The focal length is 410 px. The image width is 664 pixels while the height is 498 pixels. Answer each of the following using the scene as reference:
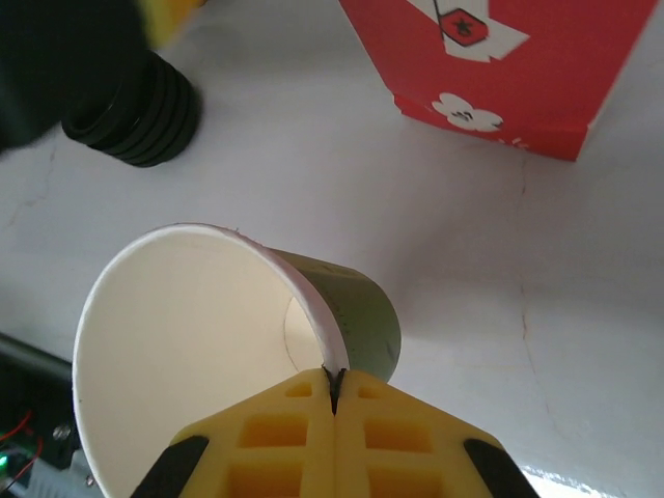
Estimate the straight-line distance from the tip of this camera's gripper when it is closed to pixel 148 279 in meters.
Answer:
0.072

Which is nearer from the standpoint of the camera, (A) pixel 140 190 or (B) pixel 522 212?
(B) pixel 522 212

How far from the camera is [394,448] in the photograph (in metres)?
0.072

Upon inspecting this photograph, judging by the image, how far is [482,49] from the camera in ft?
0.456

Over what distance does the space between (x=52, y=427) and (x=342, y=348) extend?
40.0 centimetres

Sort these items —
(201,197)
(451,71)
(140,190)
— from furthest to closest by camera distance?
(140,190) → (201,197) → (451,71)

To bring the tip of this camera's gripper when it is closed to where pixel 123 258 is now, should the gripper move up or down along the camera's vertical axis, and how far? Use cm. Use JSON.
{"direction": "up", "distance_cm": 3.1}

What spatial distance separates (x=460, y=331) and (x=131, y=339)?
0.177m

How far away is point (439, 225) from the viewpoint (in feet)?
0.824

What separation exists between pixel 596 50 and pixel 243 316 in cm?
15.6

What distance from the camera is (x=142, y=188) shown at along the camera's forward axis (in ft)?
1.205

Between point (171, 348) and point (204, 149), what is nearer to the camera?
point (171, 348)

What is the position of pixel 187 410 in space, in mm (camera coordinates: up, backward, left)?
(-58, -146, 51)

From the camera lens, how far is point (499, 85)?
0.521ft

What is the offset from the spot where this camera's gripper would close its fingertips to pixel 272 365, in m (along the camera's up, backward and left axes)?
(-0.019, -0.089, 0.027)

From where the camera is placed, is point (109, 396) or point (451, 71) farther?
point (451, 71)

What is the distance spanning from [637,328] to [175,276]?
8.61 inches

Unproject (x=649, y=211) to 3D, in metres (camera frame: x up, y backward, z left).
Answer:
(0.019, -0.207, -0.164)

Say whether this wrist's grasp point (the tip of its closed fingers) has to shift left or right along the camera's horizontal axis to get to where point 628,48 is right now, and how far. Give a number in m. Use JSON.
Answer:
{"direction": "right", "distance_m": 0.085}

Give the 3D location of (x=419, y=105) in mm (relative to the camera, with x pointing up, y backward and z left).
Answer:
(81, -229, -50)

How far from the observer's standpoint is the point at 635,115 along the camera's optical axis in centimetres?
21.4

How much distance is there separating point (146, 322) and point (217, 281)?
0.091ft

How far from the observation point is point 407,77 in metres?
0.196

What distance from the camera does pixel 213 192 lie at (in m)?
0.332

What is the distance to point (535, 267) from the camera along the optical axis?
225 millimetres

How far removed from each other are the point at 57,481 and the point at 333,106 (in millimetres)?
408

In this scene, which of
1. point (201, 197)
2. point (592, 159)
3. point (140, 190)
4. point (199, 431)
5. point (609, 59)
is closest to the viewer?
point (199, 431)
